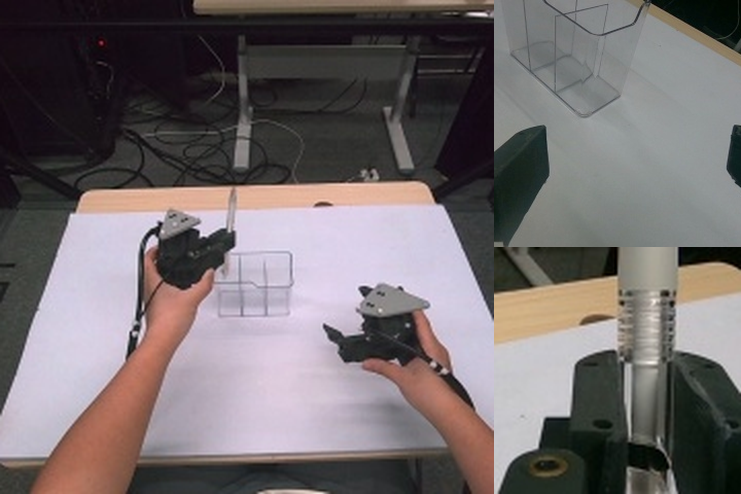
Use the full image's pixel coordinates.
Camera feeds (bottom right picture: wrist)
Q1. Tell me the distance from the camera to the point at column 663, row 416. Report lengths in centimeters. Return JSON.
A1. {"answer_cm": 10.3}

Q2. How far is the point at column 663, row 416 from the point at column 598, row 443 in centimeters? Return JSON.
A2. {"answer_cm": 2.5}

Q3. Depth to the point at column 506, row 365, please. Report lengths in centimeters. Return JSON.
A3. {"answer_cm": 34.8}

Q4. The point at column 596, row 337: more than 19 centimeters from the lens or not? Return JSON.
A4. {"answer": true}

